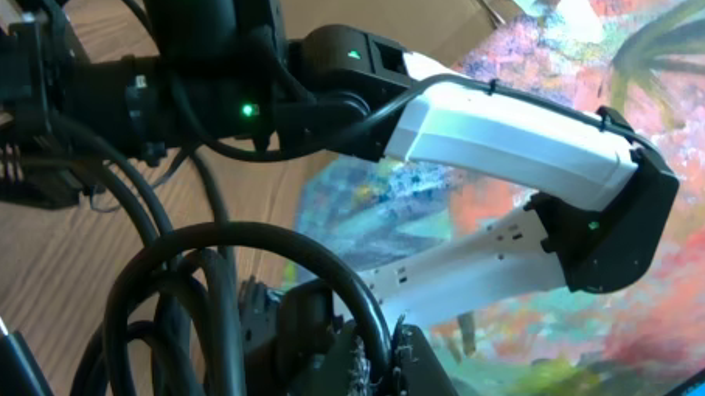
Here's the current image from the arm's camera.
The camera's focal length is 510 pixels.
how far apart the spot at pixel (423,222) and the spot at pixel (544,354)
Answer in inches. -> 20.9
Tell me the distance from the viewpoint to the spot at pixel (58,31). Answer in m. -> 0.303
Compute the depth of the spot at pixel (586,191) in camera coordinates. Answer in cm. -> 35.6
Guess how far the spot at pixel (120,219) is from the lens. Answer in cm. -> 55.9
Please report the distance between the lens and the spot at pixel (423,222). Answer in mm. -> 1091
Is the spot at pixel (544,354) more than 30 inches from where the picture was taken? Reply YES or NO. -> YES
